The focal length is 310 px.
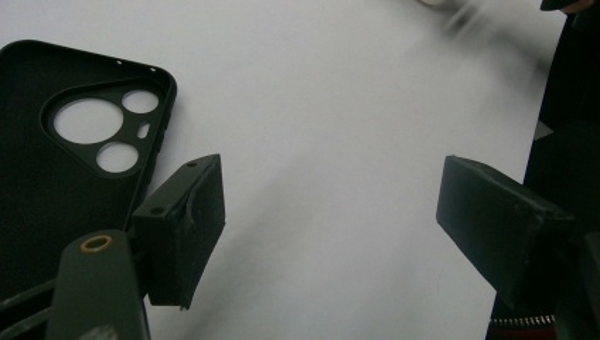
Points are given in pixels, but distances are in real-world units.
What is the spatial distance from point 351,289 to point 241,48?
165 millimetres

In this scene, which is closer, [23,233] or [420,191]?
[23,233]

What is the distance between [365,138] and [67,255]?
0.170m

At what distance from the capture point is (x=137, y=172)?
142 millimetres

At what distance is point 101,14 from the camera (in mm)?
186

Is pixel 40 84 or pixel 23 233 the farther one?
pixel 40 84

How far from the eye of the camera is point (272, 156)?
0.172 meters

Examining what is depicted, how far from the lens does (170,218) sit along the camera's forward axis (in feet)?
0.215

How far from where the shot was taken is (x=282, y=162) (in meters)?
0.172

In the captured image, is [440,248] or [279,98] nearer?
[440,248]

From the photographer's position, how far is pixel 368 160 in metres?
0.191

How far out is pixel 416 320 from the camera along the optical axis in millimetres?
149

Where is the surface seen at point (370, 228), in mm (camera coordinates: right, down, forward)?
(38, 32, 167)

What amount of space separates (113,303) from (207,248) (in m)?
0.037

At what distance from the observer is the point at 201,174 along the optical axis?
0.084 meters

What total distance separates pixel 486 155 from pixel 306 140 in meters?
0.143

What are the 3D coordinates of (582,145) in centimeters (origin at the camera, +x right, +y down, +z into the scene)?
(24.3, -2.2, 26.2)
